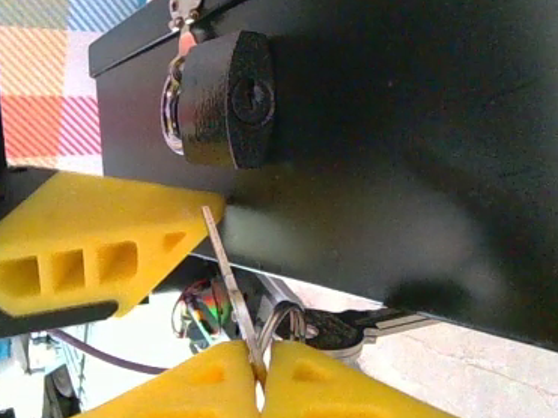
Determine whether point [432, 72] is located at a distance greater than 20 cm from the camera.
no
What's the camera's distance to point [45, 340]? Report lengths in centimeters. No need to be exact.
about 125 cm
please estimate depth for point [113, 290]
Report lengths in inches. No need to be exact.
about 6 in
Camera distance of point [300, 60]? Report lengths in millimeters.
about 128 mm
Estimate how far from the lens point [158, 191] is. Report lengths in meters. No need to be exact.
about 0.17 m
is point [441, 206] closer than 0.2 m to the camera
yes
